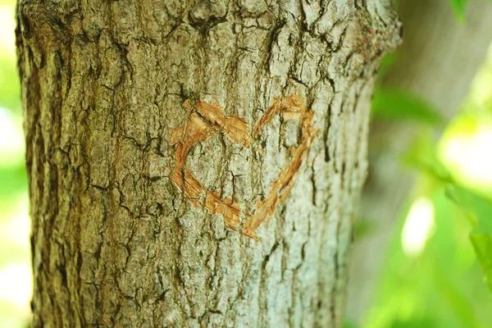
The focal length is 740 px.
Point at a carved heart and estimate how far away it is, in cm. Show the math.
Pixel: (238, 133)
Edge pixels: (179, 187), (313, 115)
Apparent size = √((313 - 179)² + (187 - 115)²) = 152 px
True size ≈ 9.5 cm
Distance from the camera = focal length × true size / apparent size = 740 × 9.5 / 152 = 46.2 cm
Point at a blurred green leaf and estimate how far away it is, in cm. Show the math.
Pixel: (403, 107)
Edge pixels: (372, 98), (444, 119)
Apparent size = √((444 - 372)² + (119 - 98)²) = 75 px
True size ≈ 6.9 cm
Distance from the camera = focal length × true size / apparent size = 740 × 6.9 / 75 = 68.1 cm
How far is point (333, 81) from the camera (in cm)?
46.9
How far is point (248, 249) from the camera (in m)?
0.474
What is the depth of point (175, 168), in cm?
45.5
